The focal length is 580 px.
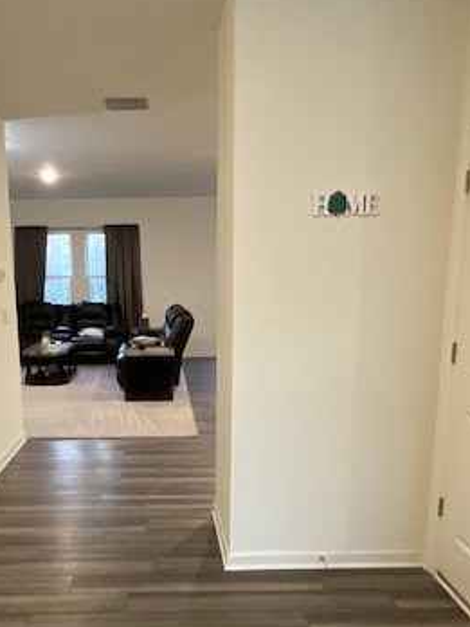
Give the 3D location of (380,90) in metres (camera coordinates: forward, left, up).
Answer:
(2.70, -0.57, 0.87)

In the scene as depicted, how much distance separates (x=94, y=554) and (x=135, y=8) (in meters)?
2.60

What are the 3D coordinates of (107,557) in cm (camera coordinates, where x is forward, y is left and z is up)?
(273, 65, -125)

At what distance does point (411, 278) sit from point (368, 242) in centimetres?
26

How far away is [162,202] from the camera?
1008 cm

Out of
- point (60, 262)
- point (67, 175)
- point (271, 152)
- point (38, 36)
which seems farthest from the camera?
point (60, 262)

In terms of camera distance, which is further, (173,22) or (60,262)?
(60,262)

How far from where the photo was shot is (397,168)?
8.93 feet

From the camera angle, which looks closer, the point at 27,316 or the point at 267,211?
the point at 267,211

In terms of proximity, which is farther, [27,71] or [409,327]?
[27,71]

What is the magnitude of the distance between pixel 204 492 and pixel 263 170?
2.08m

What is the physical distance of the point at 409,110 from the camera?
2722 mm

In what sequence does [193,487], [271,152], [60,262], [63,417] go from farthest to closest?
1. [60,262]
2. [63,417]
3. [193,487]
4. [271,152]

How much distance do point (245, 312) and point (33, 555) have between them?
63.8 inches

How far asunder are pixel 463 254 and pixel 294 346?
78 centimetres

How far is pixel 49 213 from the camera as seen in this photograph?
985 cm

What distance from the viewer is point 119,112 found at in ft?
15.6

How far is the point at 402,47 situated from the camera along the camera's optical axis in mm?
2697

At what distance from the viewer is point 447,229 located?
2.77 m

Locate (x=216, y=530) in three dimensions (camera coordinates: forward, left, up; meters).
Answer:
(3.08, 0.11, -1.22)

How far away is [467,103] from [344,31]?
1.91 ft

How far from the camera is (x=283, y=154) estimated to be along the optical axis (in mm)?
2645

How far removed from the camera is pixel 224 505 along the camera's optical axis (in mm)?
2996
